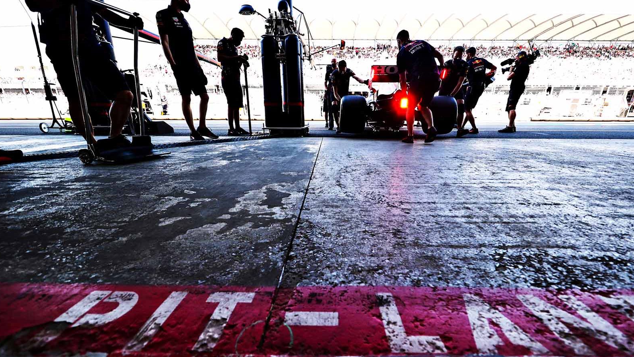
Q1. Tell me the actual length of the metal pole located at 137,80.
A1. 1.25 meters

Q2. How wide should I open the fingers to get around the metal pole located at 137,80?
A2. 0.04 meters

